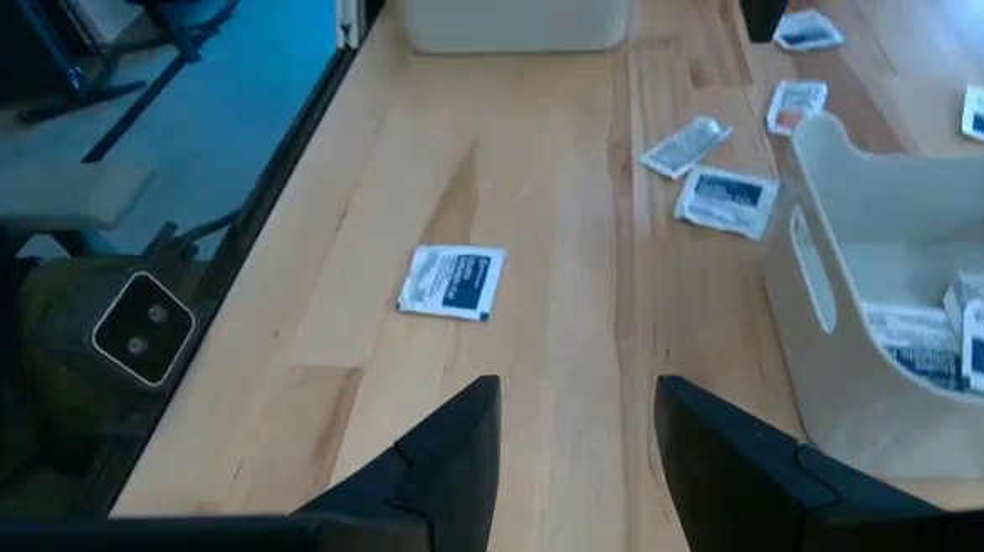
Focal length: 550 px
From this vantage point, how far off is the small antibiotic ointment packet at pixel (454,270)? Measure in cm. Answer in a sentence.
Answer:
I'd say 30.0 centimetres.
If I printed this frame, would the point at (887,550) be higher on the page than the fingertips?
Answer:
No.
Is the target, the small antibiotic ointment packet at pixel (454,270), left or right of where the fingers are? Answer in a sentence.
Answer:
The answer is left.
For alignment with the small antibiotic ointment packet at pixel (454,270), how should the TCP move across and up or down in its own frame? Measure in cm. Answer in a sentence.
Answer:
Shift 5.5 centimetres to the left and 3.5 centimetres down.
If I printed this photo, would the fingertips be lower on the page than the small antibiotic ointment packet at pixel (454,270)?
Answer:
Yes.
